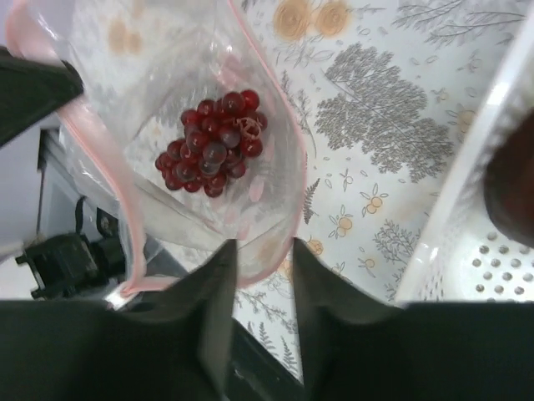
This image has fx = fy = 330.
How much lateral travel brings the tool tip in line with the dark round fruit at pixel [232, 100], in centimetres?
left by 3.0 centimetres
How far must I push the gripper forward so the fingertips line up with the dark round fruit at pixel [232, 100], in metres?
0.173 metres
